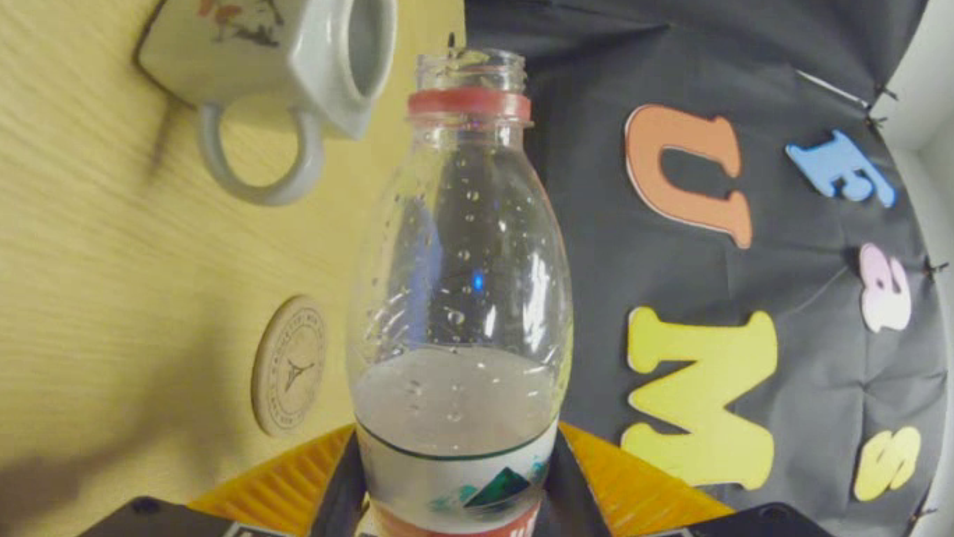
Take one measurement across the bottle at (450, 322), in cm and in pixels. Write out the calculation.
True span ≈ 5.5 cm
Edge pixels: (351, 315), (572, 332)
Apparent span = √((572 - 351)² + (332 - 315)²) = 222 px
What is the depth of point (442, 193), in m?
0.101
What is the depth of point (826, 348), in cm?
63.7
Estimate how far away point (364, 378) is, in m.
0.106
